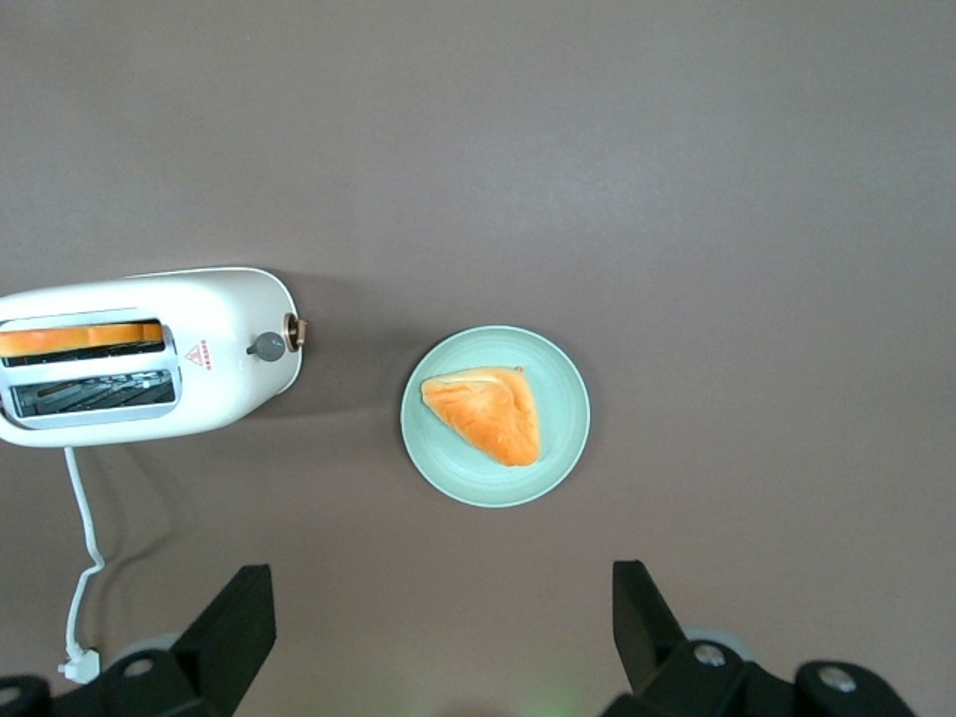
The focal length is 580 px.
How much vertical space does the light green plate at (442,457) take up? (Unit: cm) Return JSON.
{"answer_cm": 1.5}
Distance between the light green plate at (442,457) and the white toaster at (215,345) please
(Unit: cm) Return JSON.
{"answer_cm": 27.0}
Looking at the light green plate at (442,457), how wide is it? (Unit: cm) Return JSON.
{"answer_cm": 20.0}
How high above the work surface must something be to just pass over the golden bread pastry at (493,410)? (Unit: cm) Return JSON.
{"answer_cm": 4.7}
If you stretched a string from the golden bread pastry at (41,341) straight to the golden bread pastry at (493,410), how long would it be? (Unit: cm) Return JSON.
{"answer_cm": 37.2}
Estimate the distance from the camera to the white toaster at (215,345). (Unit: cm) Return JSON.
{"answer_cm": 44.9}
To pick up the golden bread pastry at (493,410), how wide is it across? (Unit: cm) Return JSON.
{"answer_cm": 10.3}
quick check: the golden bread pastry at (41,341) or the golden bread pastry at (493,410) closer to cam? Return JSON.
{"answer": "golden bread pastry at (41,341)"}
